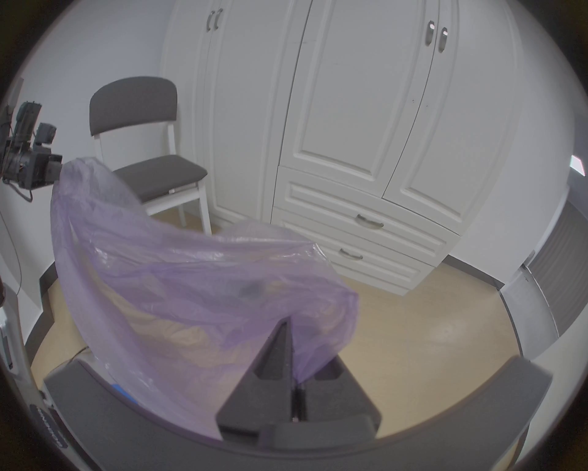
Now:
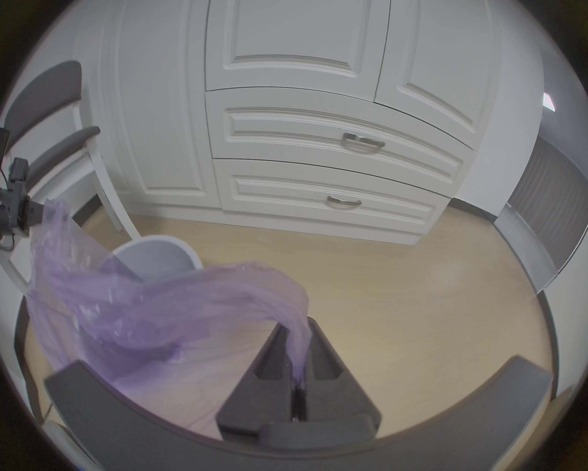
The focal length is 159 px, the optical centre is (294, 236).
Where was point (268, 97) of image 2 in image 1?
[316, 183]
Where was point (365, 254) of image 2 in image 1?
[359, 293]
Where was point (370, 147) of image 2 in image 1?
[373, 225]
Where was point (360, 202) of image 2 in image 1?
[362, 257]
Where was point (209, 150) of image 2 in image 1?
[271, 201]
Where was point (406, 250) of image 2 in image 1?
[394, 298]
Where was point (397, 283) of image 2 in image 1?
[376, 320]
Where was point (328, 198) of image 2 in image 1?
[341, 249]
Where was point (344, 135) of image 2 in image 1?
[358, 216]
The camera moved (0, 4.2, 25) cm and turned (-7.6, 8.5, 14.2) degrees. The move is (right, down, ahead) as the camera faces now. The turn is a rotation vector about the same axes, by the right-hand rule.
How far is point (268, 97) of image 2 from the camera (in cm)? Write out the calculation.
Match in image 1: (316, 183)
Lens distortion: too large to triangulate
Depth by eye ≈ 28.6 cm
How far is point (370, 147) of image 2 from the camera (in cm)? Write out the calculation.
Match in image 1: (373, 225)
Lens distortion: too large to triangulate
Depth by eye ≈ 34.5 cm
